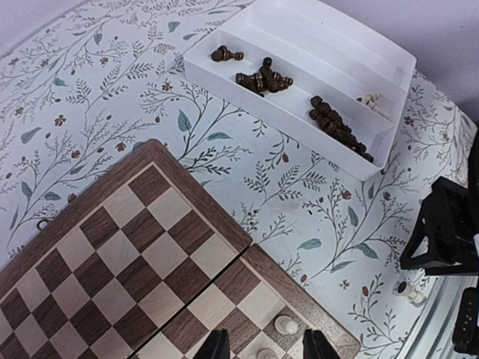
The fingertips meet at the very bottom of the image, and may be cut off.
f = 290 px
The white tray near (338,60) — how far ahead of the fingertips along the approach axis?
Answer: It's 36.3 cm.
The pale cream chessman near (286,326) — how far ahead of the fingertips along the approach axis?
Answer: It's 8.7 cm.
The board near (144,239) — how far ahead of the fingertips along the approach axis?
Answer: It's 13.0 cm.
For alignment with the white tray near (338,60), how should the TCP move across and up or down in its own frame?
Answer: To center the white tray near (338,60) on the tool axis, the gripper moves 10.4 cm to the right and 10.5 cm up.
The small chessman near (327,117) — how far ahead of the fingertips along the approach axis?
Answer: It's 27.8 cm.
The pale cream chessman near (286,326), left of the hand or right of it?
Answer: The pale cream chessman near (286,326)? right.
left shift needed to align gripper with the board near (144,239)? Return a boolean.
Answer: true
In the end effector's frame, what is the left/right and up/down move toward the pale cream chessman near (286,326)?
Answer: It's 1.6 cm to the right and 10.0 cm down.
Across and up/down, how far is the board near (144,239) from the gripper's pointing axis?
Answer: The in-plane displacement from the gripper axis to the board near (144,239) amounts to 10.6 cm to the left and 4.5 cm down.
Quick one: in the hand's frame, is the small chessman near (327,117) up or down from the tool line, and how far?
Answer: The gripper's vertical error to the small chessman near (327,117), expressed in its own frame, is 3.1 cm up.
